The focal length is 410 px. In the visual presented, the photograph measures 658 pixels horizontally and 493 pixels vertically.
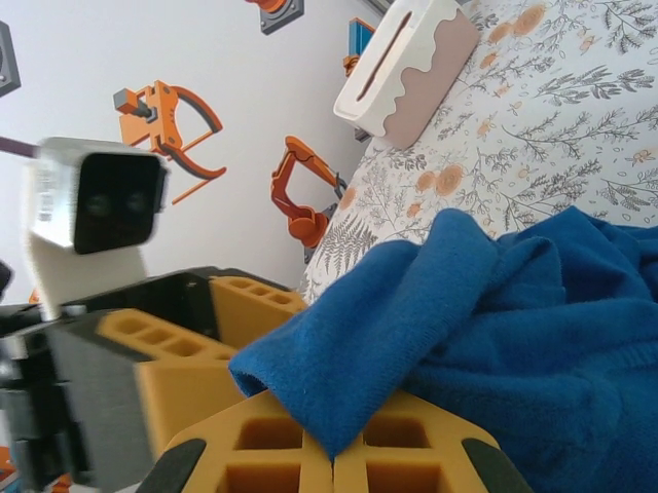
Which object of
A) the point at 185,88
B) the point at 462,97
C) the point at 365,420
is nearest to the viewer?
the point at 365,420

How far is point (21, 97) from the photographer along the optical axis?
533 mm

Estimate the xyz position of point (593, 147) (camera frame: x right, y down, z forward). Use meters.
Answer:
(0.216, -0.081, 0.328)

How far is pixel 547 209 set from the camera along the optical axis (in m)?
0.341

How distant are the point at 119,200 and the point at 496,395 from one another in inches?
6.32

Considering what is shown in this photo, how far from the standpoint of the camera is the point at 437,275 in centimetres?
9.0

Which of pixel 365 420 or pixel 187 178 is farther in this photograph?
pixel 187 178

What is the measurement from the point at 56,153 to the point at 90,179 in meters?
0.017

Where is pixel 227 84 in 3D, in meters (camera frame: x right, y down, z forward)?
(-0.160, -0.252, 0.630)

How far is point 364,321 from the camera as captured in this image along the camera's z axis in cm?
8.3

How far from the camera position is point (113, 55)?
563 mm

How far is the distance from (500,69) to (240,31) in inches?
15.35

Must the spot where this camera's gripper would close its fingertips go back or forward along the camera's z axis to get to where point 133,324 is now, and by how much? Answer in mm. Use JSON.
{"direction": "forward", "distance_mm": 48}

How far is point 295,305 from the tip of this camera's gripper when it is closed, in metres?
0.093

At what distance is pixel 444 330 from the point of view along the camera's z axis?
83 mm

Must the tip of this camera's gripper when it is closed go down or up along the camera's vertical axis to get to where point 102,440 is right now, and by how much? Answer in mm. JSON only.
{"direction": "down", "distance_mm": 29}

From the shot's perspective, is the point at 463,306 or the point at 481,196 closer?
the point at 463,306

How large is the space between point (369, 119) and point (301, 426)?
0.490 m

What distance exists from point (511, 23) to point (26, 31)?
612mm

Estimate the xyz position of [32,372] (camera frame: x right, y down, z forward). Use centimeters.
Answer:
(-10.8, 4.6, 14.5)

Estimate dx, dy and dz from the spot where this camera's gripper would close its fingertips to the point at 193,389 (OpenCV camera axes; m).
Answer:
(-0.041, 0.009, 0.027)

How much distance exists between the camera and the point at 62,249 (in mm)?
174

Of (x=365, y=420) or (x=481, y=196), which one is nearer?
(x=365, y=420)

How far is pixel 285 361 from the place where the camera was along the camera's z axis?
0.073 meters

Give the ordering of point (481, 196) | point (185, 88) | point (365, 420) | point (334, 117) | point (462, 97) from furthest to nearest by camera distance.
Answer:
point (334, 117) → point (185, 88) → point (462, 97) → point (481, 196) → point (365, 420)

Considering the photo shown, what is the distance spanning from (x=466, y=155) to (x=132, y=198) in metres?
0.377

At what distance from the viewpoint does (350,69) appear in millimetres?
703
